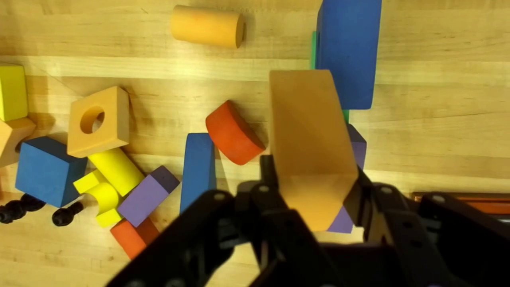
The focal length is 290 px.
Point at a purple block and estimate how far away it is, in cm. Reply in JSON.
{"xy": [149, 193], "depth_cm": 38.0}
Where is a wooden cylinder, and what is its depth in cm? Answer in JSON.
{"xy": [201, 25], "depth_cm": 31.6}
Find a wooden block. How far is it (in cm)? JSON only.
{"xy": [108, 102], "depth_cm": 36.2}
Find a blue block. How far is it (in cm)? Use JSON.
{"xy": [50, 170], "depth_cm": 39.8}
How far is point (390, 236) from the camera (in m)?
0.090
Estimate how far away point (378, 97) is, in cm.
34.2
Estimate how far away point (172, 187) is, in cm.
39.0
